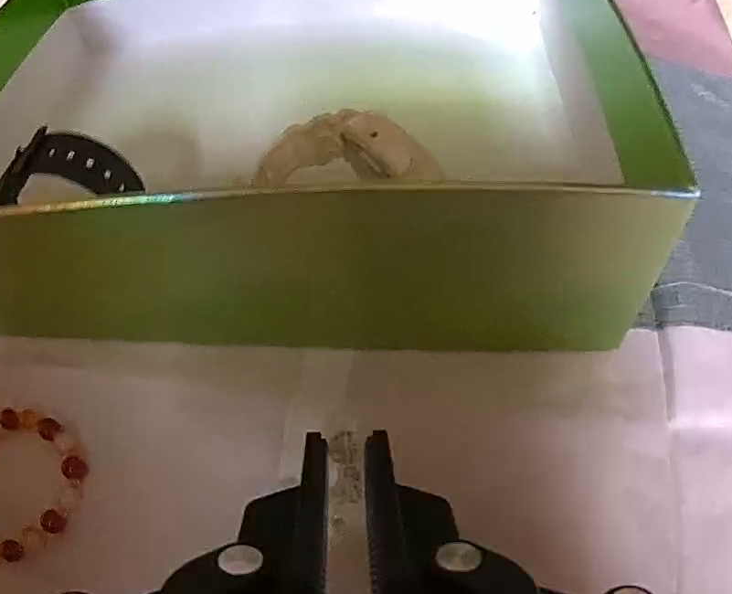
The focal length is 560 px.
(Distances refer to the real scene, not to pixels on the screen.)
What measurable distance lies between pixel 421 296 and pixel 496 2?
20.2 cm

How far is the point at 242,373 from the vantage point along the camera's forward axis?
0.175 metres

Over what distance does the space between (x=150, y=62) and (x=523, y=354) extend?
257mm

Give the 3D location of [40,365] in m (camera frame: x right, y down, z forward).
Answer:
(-0.121, 0.025, 0.184)

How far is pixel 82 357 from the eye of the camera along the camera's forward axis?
184 mm

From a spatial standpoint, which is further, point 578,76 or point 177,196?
point 578,76

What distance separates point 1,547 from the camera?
14.5 cm

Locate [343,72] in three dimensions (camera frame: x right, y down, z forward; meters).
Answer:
(-0.010, -0.108, 0.256)

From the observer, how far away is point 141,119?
0.257 meters

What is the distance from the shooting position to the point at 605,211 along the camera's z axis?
112 millimetres

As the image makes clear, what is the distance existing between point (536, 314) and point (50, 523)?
16.2 centimetres

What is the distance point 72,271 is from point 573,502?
157 millimetres

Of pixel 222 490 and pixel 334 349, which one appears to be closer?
pixel 222 490

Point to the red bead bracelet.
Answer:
(28, 479)

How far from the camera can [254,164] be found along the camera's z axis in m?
0.226

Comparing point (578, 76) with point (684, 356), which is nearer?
point (684, 356)

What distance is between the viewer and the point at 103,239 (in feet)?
0.437

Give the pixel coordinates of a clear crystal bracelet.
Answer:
(345, 489)

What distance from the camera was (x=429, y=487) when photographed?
149mm
